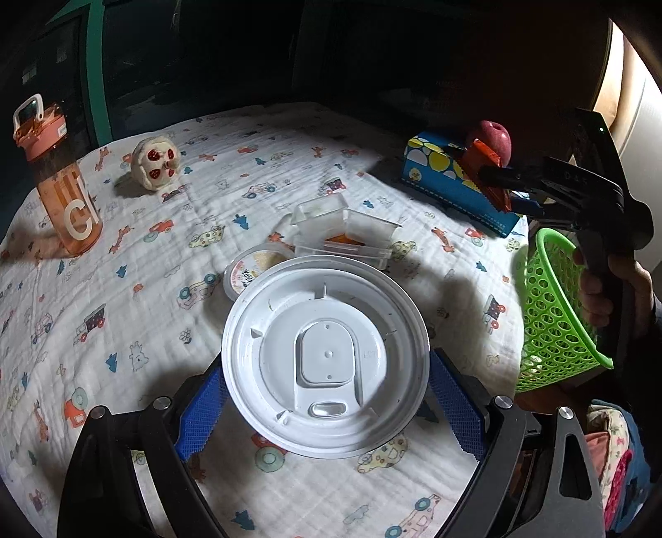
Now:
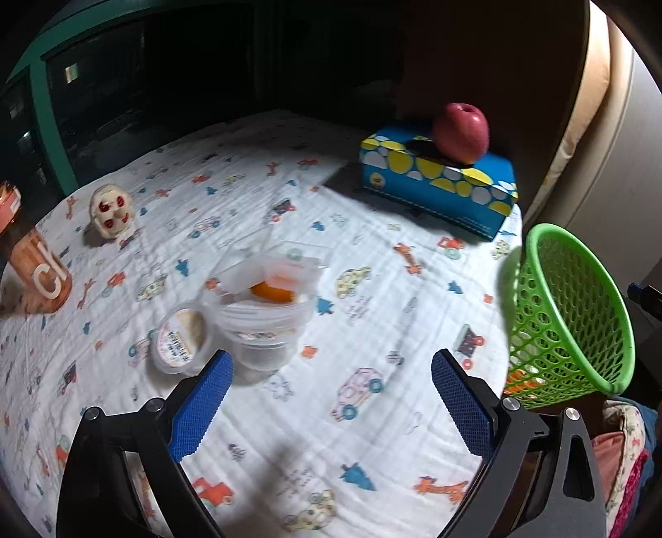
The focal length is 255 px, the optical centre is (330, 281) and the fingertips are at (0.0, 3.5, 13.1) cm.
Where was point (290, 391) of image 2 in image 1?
[359, 330]
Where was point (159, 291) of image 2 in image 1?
[217, 239]
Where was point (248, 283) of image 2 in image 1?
[322, 235]
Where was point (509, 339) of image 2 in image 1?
[523, 312]
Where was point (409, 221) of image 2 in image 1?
[440, 212]
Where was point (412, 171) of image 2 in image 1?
[448, 171]
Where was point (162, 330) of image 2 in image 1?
[235, 268]
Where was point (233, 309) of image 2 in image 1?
[315, 253]
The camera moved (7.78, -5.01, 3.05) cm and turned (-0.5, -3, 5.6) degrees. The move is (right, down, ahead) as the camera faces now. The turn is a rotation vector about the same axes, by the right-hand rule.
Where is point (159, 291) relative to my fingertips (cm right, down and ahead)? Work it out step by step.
In image 1: (217, 239)
Lens distortion: too large to triangulate
Depth ≈ 24.9 cm
Right of the camera ≈ -19.8 cm
Down from the camera ≈ 1.1 cm
From the fingertips = (right, down, depth) - fingertips = (-19.8, 1.1, 24.9) - (0.0, 3.5, 13.1) = (-19.8, -2.4, 11.8) cm
Between the fingers? no
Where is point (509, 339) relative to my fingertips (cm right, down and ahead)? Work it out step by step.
In image 1: (523, 312)
Lens distortion: too large to triangulate
Depth ≈ 21.9 cm
Right of the camera ≈ 19.3 cm
Down from the camera ≈ 6.3 cm
From the fingertips = (right, down, depth) - fingertips = (19.3, 6.3, 21.9) - (0.0, 3.5, 13.1) = (19.3, 2.8, 8.8) cm
Between the fingers? no
